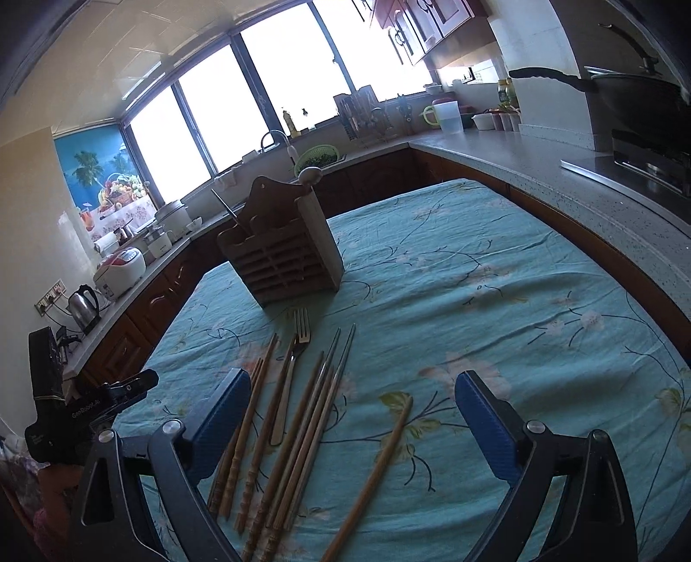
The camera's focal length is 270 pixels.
fork visible:
YES
wooden holder visible:
YES
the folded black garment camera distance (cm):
not in this picture
